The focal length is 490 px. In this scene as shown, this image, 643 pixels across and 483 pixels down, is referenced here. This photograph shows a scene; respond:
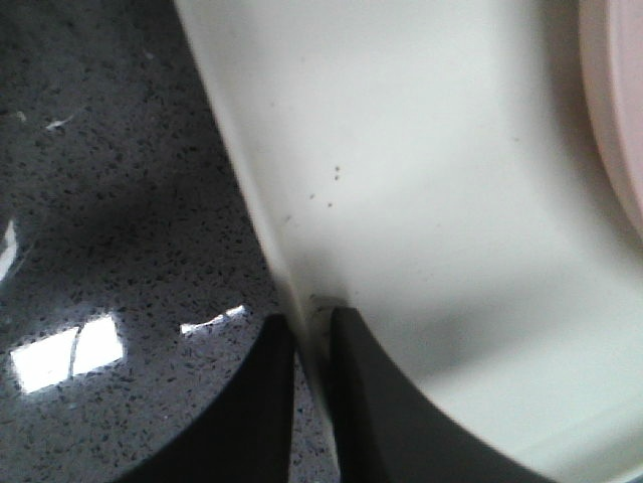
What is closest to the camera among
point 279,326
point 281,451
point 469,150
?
point 281,451

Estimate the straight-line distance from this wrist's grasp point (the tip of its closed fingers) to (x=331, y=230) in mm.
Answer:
28

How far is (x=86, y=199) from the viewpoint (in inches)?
7.10

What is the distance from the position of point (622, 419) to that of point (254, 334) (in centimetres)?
12.6

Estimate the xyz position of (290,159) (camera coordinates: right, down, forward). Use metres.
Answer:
(-0.004, -0.015, 0.120)

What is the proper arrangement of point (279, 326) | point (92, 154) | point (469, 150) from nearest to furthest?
point (279, 326), point (469, 150), point (92, 154)

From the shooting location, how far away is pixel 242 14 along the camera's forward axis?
11.5cm

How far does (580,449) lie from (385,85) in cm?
11.9

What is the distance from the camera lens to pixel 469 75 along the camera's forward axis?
0.126 m

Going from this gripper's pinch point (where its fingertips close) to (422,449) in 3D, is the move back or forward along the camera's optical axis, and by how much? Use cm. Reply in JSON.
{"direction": "back", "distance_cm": 5.5}

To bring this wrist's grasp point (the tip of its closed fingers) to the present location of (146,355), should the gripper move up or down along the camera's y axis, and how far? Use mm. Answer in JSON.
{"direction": "down", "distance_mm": 21}

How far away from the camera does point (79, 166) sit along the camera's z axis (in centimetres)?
17.9

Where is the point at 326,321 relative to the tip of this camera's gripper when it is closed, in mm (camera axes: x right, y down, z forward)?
(4, -4, 6)

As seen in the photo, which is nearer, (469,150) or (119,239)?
(469,150)

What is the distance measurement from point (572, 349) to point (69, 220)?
0.557 feet

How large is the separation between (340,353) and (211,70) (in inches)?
2.94

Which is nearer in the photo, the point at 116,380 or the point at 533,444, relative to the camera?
the point at 533,444

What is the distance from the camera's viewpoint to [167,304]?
19.0cm

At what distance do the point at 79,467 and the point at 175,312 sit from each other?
0.066m

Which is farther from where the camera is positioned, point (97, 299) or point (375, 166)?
point (97, 299)

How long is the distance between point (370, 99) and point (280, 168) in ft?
0.090

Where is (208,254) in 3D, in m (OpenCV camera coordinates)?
(-0.038, 0.013, 0.192)

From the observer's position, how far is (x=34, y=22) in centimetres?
17.2

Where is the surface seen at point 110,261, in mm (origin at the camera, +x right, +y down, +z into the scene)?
(-73, 15, 184)

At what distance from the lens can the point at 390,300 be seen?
0.428 ft

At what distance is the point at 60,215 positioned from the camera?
179mm

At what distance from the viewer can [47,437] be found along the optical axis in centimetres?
18.3
